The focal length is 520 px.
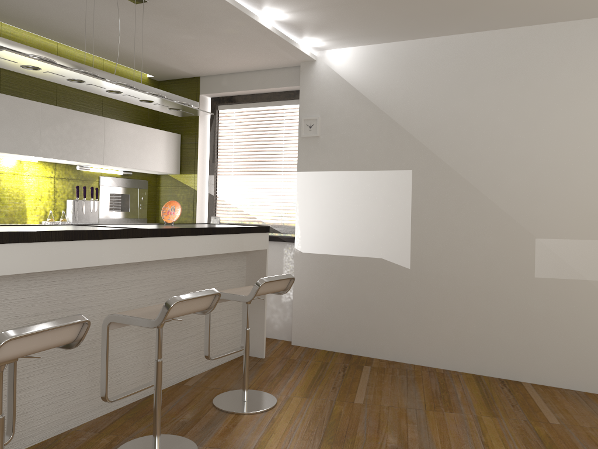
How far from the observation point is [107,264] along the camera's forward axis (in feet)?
9.35

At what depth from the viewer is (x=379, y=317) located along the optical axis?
14.9 feet

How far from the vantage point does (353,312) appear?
4651 millimetres

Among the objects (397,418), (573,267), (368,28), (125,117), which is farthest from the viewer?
(125,117)

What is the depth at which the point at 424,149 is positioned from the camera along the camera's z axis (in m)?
4.35

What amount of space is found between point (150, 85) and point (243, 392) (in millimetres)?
3668

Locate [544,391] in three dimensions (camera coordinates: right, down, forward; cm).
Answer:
(181, 123, 381)

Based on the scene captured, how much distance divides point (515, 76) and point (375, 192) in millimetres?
1429

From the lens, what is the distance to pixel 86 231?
2707 mm

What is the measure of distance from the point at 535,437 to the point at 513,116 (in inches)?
92.2

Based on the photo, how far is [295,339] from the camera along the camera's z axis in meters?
4.91

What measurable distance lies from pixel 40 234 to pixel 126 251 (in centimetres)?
57

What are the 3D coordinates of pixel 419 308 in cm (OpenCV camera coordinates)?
(102, 71, 439)

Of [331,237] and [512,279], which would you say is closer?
[512,279]

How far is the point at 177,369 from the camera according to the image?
3736 millimetres

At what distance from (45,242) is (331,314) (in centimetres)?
281

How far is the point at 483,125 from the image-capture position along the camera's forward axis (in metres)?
4.14

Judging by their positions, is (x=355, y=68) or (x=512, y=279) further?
(x=355, y=68)

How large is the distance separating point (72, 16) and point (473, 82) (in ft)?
10.3

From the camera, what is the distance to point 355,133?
4.63 metres

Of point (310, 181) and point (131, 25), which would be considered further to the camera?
point (310, 181)

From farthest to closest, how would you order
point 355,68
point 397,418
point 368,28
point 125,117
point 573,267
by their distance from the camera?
point 125,117 > point 355,68 > point 368,28 > point 573,267 > point 397,418

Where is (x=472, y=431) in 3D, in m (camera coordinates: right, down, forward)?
(1.03, 1.22, 3.07)
